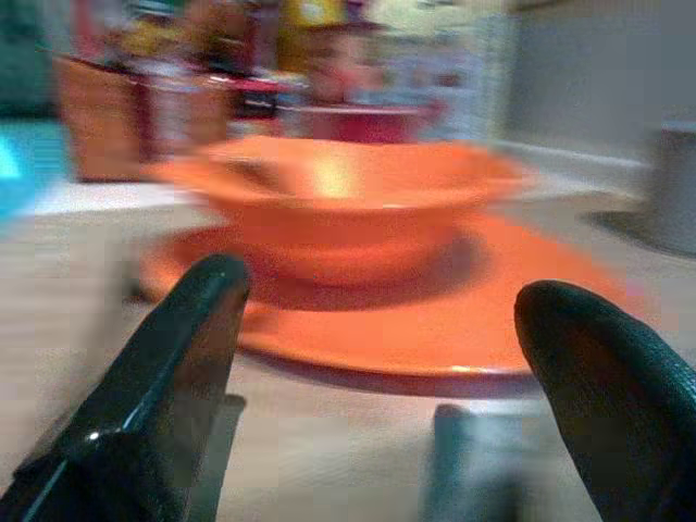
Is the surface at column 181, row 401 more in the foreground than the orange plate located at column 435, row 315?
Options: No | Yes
Yes
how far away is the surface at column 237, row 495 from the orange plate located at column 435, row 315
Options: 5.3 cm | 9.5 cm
9.5 cm
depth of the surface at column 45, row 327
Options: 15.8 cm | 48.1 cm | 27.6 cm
15.8 cm
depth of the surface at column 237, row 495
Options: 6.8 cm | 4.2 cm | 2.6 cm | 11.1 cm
11.1 cm
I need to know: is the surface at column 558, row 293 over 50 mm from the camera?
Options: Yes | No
Yes
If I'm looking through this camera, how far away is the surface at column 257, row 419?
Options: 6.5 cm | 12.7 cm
12.7 cm
